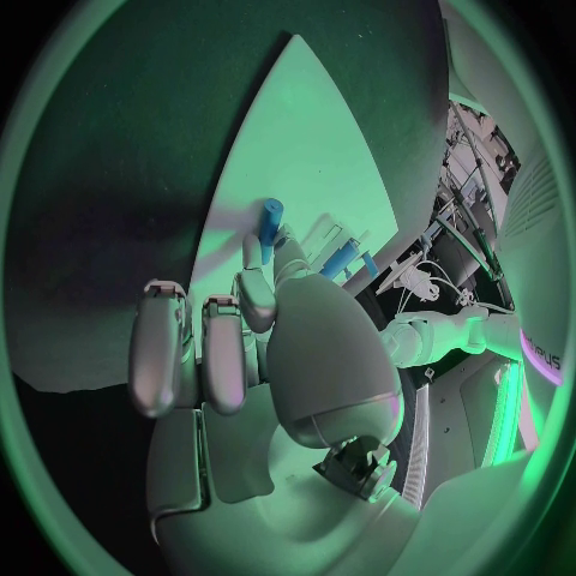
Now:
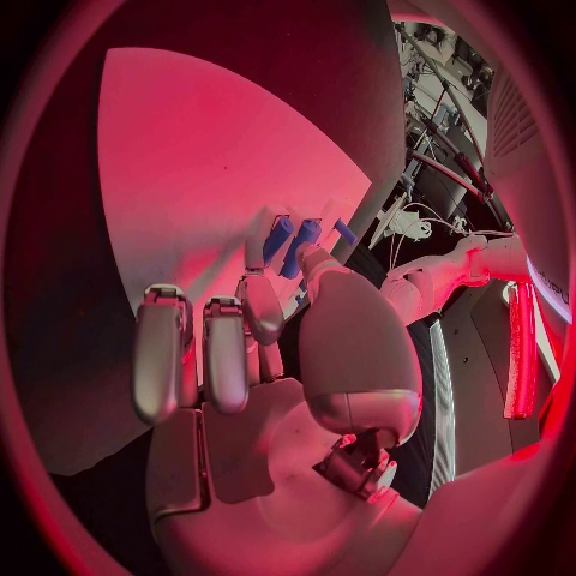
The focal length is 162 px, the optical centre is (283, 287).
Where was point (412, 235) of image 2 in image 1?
[419, 294]
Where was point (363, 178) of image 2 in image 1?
[392, 223]
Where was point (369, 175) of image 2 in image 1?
[398, 222]
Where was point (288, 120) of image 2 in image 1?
[364, 156]
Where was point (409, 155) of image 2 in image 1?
[433, 217]
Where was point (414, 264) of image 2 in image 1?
[420, 315]
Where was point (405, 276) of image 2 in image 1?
[410, 322]
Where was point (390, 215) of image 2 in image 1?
[403, 268]
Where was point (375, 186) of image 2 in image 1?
[400, 234]
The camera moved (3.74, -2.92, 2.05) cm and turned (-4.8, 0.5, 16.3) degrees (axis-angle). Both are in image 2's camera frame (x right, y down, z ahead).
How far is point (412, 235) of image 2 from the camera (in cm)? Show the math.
Same point in image 1: (419, 294)
Lens distortion: too large to triangulate
Depth by eye ~ 133.8 cm
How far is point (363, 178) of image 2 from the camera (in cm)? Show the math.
Same point in image 1: (392, 223)
Lens distortion: too large to triangulate
Depth by eye ~ 23.8 cm
